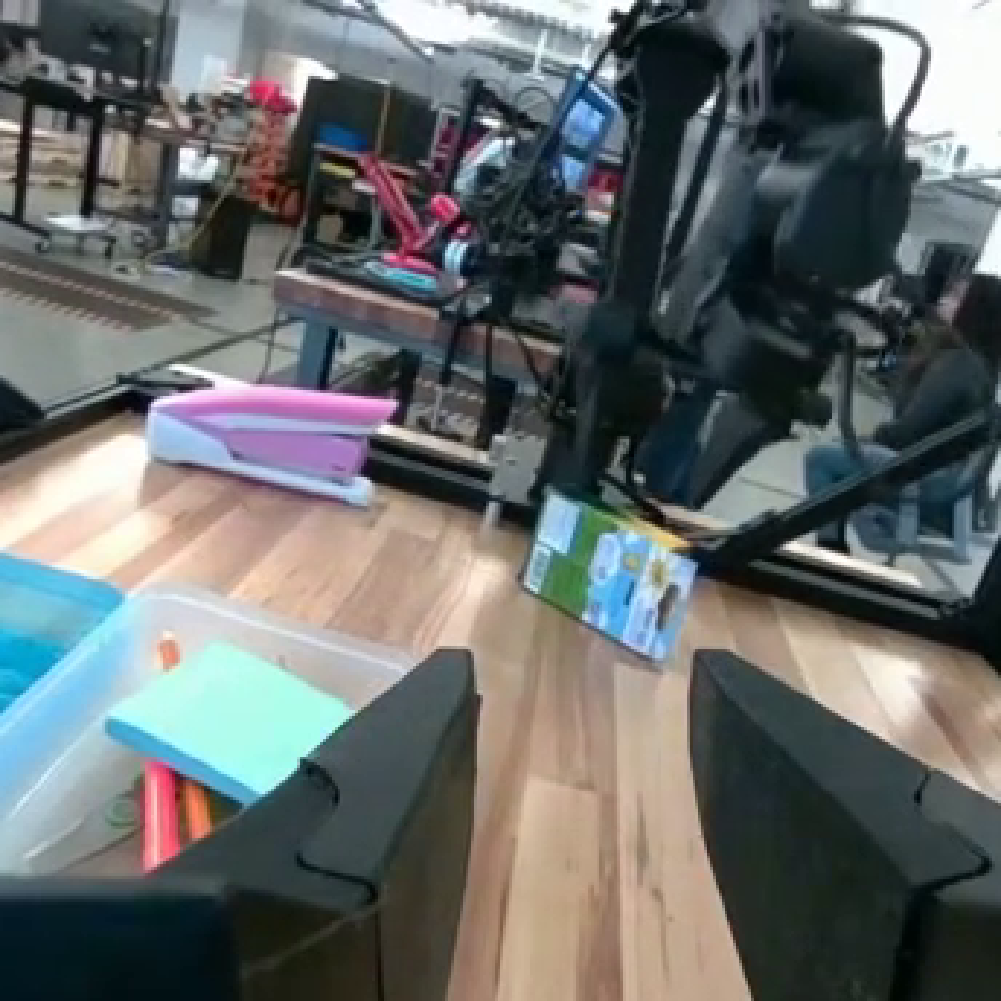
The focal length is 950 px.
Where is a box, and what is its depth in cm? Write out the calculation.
Position in the image: (606, 565)
Opposite edges: (590, 623), (629, 519)
Apparent size = √((629 - 590)² + (623 - 519)²) = 111 px
Real size ≈ 7.0 cm
Distance from the camera = focal length × real size / apparent size = 950 × 7.0 / 111 = 59.9 cm
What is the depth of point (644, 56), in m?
0.61
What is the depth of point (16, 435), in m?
0.62
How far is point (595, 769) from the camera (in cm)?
44.7
